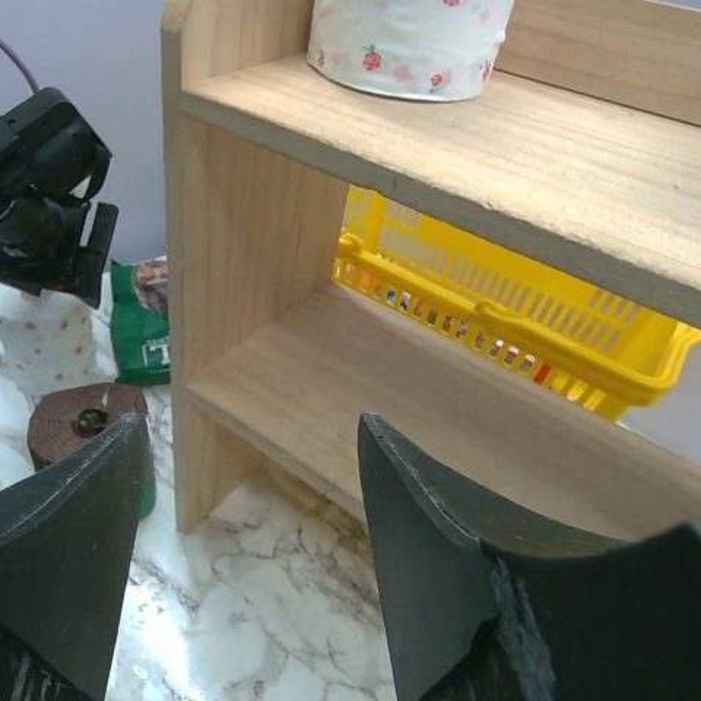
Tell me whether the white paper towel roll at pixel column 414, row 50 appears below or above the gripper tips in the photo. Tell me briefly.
The white paper towel roll at pixel column 414, row 50 appears above the gripper tips in the photo.
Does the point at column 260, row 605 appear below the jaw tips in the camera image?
Yes.
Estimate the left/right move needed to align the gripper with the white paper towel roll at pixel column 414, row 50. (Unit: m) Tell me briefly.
About 0.078 metres to the right.
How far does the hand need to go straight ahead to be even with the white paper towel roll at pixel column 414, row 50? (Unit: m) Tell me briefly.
Around 0.218 metres forward.
